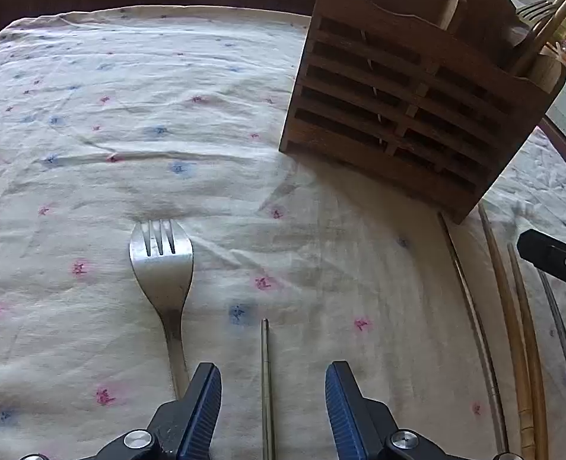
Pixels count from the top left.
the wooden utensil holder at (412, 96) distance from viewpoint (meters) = 0.194
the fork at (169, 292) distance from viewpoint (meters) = 0.144
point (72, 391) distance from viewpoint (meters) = 0.114
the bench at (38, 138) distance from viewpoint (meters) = 0.202
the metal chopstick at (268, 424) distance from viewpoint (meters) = 0.127
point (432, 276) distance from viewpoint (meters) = 0.201
